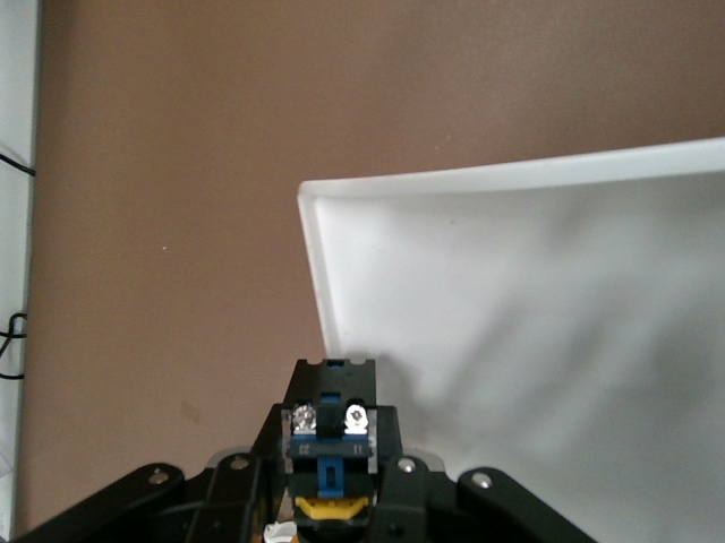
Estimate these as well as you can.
Compare the depth of pixel column 477, row 402 and pixel column 25, row 388. Which is farther?
Answer:
Pixel column 25, row 388.
Please tell me the depth of pixel column 617, row 390 as seen from the camera. (in m)
Answer:
0.135 m.
What's the distance from my viewpoint to pixel column 224, row 266 (m)?
Answer:
0.461 m.
How far into the scene is pixel column 499, row 327, counting from the camera (m)?
Answer:
0.135 m.
Depth reading at pixel column 613, row 508 (m)?
Answer:
0.147 m.
Tell me the distance from the viewpoint to pixel column 598, row 312. (in m)
Answer:
0.129 m.
Distance from pixel column 224, row 266 to pixel column 25, row 388 (m)?
Answer:
0.499 m.
